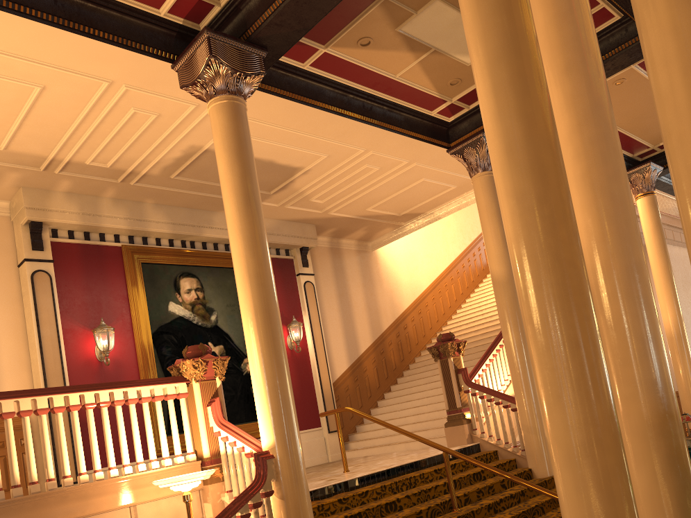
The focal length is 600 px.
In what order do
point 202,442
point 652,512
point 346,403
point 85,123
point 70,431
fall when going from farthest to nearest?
point 346,403 → point 70,431 → point 85,123 → point 202,442 → point 652,512

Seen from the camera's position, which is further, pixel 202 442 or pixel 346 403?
pixel 346 403

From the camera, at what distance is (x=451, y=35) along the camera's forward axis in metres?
7.15

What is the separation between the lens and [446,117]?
29.4 feet

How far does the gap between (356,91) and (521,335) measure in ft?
12.8

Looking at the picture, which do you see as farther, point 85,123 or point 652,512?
point 85,123

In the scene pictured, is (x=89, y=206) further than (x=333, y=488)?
Yes

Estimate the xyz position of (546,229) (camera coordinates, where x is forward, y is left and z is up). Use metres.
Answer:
(2.87, -0.95, 0.14)

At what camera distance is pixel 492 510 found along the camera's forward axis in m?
6.64

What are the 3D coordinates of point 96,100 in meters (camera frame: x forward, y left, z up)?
(7.51, 2.81, 1.73)

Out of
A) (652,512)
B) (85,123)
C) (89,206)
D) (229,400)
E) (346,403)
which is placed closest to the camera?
(652,512)

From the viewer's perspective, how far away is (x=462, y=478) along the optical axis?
24.1 feet

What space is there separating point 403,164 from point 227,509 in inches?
277

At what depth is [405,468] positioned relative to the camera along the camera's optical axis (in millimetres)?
7540

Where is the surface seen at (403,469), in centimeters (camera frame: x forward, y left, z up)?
(751, -78, -273)

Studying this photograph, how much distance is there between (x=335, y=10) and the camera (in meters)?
6.50

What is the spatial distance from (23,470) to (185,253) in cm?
425

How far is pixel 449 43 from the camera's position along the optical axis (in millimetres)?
7297

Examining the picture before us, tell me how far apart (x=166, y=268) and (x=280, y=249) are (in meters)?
2.54

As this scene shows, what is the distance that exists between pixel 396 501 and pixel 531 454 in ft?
8.07

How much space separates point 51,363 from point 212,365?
368 centimetres

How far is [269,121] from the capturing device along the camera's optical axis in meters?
8.56

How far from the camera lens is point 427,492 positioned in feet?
22.5
